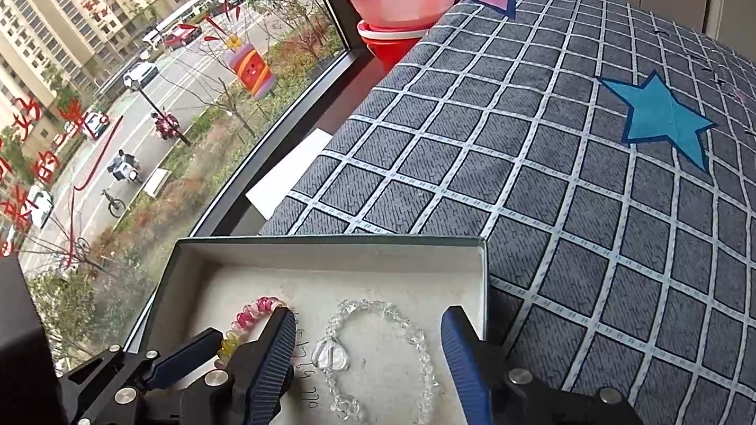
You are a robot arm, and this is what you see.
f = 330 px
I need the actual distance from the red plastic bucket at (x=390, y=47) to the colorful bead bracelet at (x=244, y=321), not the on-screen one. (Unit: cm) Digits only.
90.4
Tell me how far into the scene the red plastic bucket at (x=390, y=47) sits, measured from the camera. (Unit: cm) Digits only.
84.8
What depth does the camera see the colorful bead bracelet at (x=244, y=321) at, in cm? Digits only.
18.8
